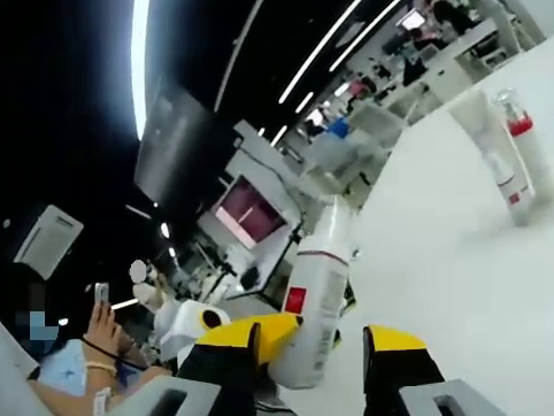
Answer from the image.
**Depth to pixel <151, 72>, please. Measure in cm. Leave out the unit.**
215.8

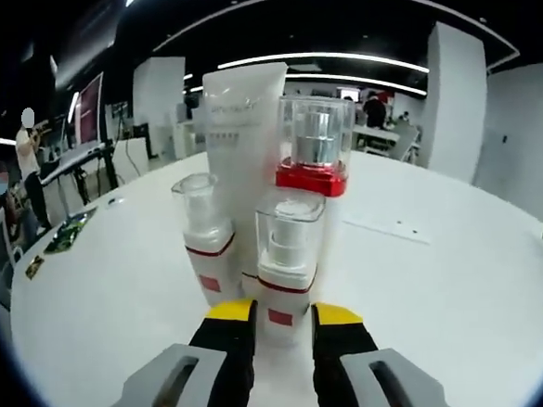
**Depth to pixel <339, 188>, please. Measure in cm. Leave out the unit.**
9.1

